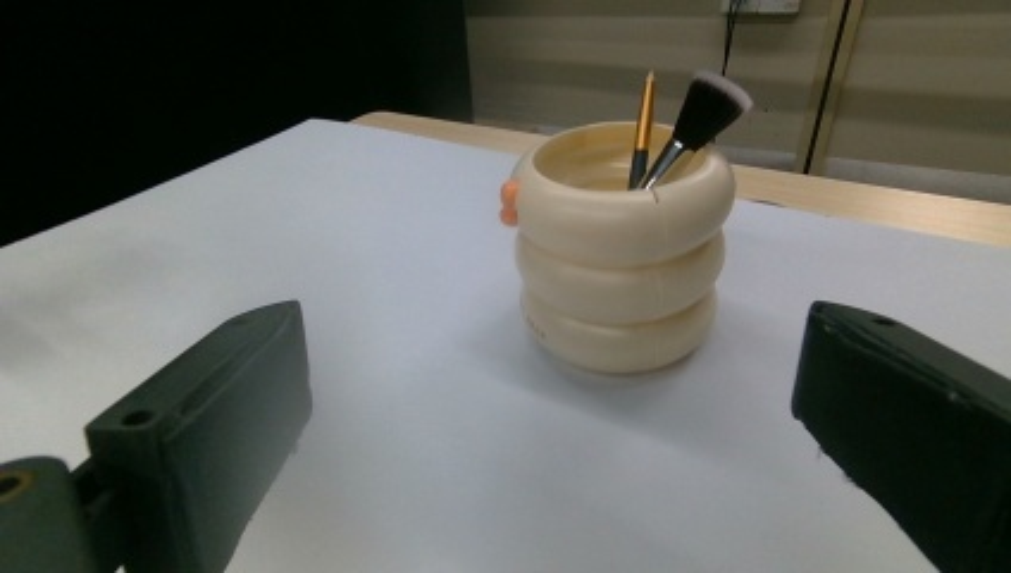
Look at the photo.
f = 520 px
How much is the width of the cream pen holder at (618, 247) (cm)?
9.2 cm
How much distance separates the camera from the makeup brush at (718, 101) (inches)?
8.5 in
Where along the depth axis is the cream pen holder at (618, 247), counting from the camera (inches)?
8.2 in
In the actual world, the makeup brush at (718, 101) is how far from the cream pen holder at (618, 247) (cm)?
7.7 cm
